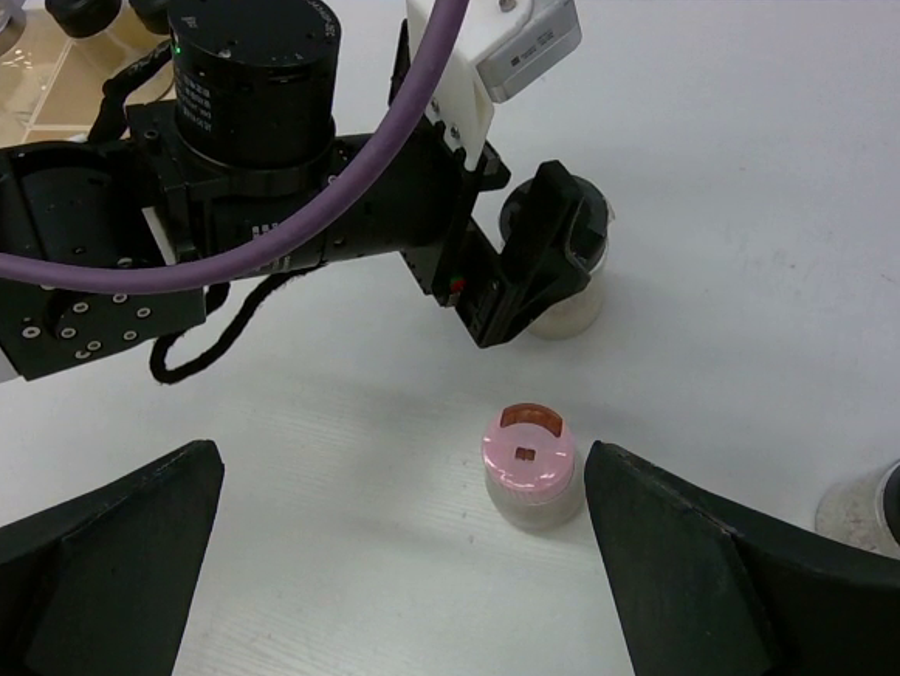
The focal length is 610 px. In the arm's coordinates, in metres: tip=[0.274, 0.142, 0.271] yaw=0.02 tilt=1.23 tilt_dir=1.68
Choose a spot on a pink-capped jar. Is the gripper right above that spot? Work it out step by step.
Pink-capped jar: pixel (533, 464)
Where the gripper would land: (506, 546)
Offset right in the image ≈ 0.025 m
Offset up in the image ≈ 0.031 m
Image right, in the arm's axes = (cos(yaw), sin(yaw)) = (cos(0.02), sin(0.02)) = (1.000, 0.020)
Image up, in the arm's axes = (-sin(yaw), cos(yaw)) = (-0.020, 1.000)
Move = offset right · image right + offset up · image up = 0.025 · (1.000, 0.020) + 0.031 · (-0.020, 1.000) = (0.024, 0.032) m
Goal = tip + move = (0.274, 0.142) + (0.024, 0.032) = (0.298, 0.174) m
Distance to move = √(0.024² + 0.032²) = 0.040 m
Lined up (within 0.02 m)? 0.040 ≥ 0.02, so no
